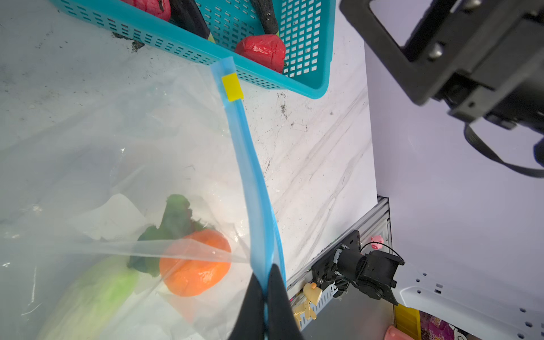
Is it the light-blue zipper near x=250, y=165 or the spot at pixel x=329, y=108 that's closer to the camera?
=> The light-blue zipper near x=250, y=165
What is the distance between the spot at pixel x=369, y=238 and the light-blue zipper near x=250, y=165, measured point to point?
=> Roughly 65.9 centimeters
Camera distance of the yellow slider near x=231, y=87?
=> Roughly 10.7 centimeters
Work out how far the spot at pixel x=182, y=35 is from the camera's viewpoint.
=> Roughly 17.1 centimeters
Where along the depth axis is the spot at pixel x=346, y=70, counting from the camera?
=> Roughly 50.3 centimeters
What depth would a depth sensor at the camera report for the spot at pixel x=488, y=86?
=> Roughly 10.4 centimeters
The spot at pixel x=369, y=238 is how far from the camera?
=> Roughly 61.5 centimeters
